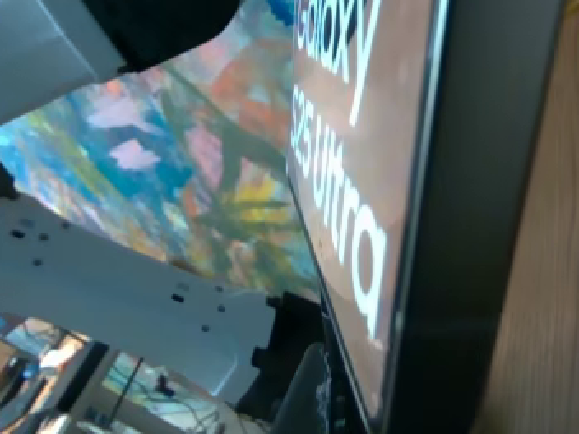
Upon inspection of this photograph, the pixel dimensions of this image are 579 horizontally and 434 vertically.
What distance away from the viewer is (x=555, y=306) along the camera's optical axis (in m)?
0.41

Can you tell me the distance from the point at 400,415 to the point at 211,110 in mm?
1082

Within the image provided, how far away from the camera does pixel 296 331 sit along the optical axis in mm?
378

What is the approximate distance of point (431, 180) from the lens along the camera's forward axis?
54mm

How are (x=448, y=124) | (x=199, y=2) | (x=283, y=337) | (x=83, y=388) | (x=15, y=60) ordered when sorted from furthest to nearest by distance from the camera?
1. (x=83, y=388)
2. (x=283, y=337)
3. (x=15, y=60)
4. (x=199, y=2)
5. (x=448, y=124)

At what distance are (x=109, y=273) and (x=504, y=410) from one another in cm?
29.7

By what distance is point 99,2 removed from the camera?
0.20 metres

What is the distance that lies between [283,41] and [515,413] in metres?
0.70

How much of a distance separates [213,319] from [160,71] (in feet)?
2.70

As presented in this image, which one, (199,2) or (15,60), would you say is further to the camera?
(15,60)

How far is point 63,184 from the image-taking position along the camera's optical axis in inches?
62.27

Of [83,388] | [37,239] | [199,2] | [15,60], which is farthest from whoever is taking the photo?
[83,388]

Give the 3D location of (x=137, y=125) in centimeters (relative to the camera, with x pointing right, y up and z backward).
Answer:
(-34.3, 21.0, -124.1)

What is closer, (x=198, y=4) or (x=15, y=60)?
(x=198, y=4)

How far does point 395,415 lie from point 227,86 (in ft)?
3.33

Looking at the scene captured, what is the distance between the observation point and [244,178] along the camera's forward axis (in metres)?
1.24

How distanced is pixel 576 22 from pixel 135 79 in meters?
0.84

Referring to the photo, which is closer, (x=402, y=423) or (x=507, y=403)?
(x=402, y=423)

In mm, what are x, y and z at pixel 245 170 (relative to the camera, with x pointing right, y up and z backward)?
(-95, 107, -1212)

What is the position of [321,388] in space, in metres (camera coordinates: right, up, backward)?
(0.005, -0.024, -0.078)

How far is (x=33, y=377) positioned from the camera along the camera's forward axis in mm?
2084

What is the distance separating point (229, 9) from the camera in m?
0.20

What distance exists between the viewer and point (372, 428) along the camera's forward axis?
0.07 metres
